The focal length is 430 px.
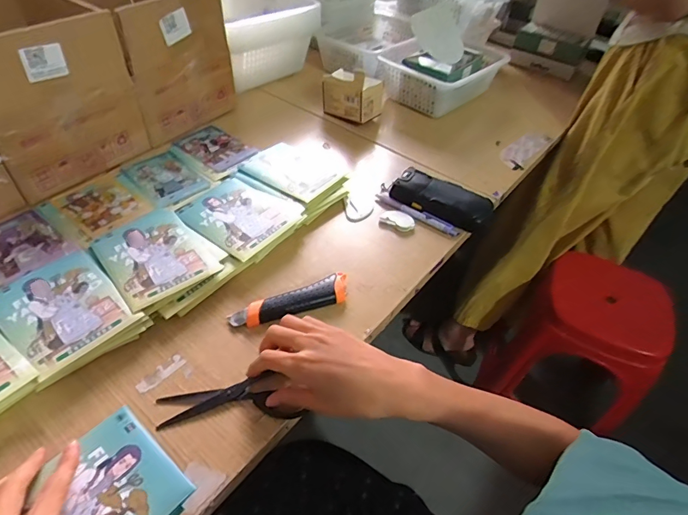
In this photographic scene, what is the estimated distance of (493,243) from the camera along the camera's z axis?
1093mm

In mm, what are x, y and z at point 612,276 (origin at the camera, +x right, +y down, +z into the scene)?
(677, 47, 1074)

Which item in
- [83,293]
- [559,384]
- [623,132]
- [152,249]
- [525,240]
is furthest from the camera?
[559,384]

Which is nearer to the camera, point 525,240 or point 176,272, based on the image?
point 176,272

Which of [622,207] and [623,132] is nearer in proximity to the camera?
[623,132]

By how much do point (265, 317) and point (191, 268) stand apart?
10.9 centimetres

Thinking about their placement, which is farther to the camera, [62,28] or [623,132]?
[623,132]

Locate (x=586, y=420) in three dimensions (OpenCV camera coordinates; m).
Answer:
(0.771, 0.519, 1.358)

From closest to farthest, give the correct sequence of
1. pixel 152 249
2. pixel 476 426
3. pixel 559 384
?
pixel 476 426
pixel 152 249
pixel 559 384

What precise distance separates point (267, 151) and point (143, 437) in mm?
473

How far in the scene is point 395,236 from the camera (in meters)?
0.617

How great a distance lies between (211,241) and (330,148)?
1.068ft

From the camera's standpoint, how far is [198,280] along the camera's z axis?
19.85 inches

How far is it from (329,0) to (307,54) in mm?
130

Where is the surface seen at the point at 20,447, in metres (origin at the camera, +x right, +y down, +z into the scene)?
(-0.295, 0.173, 0.388)

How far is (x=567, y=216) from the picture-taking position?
991 mm

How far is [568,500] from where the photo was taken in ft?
1.127

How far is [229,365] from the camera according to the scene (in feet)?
1.498

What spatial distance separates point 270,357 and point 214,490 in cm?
12.3

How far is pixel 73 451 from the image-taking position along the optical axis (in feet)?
1.124

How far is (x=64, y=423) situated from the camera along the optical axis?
0.406 m

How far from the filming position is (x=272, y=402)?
1.359 ft

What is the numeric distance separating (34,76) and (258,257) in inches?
14.14
